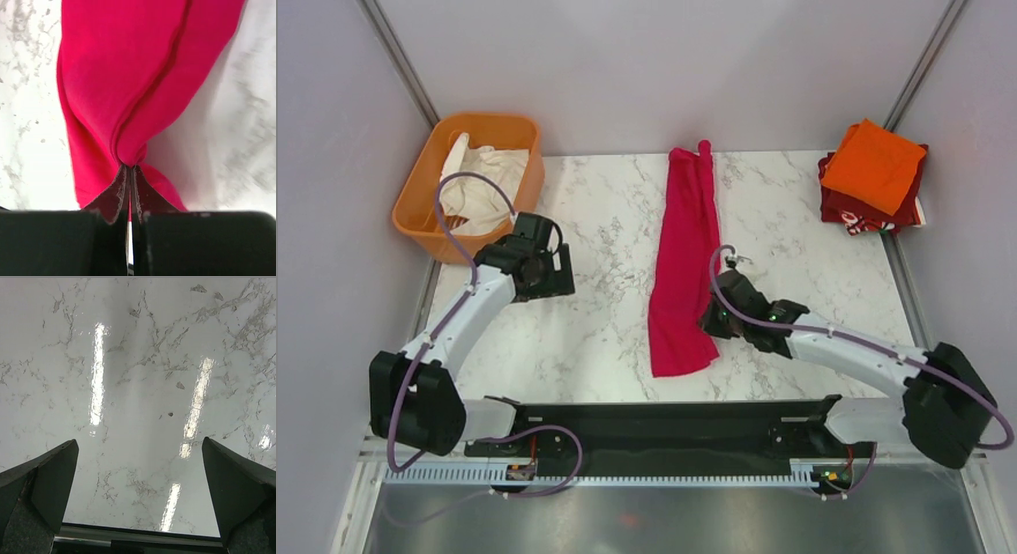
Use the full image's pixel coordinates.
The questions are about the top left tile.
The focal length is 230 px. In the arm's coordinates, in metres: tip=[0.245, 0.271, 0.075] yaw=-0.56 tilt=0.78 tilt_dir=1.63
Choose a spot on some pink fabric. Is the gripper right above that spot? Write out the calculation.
Pink fabric: pixel (134, 75)
Spot straight below the gripper: (167, 145)
Error right in the picture ≈ -0.023 m
Error up in the picture ≈ 0.061 m
Picture right, in the arm's axes = (cos(yaw), sin(yaw)) = (cos(-0.56), sin(-0.56)) = (0.847, -0.531)
Picture up, in the arm's axes = (-sin(yaw), cos(yaw)) = (0.531, 0.847)
Move = error right · picture right + error up · picture up = -0.023 · (0.847, -0.531) + 0.061 · (0.531, 0.847) = (0.013, 0.064) m
Goal = tip + move = (0.245, 0.271) + (0.013, 0.064) = (0.258, 0.335) m
Length of the move = √(0.013² + 0.064²) = 0.065 m
Lined up (within 0.02 m)? 0.065 ≥ 0.02, so no
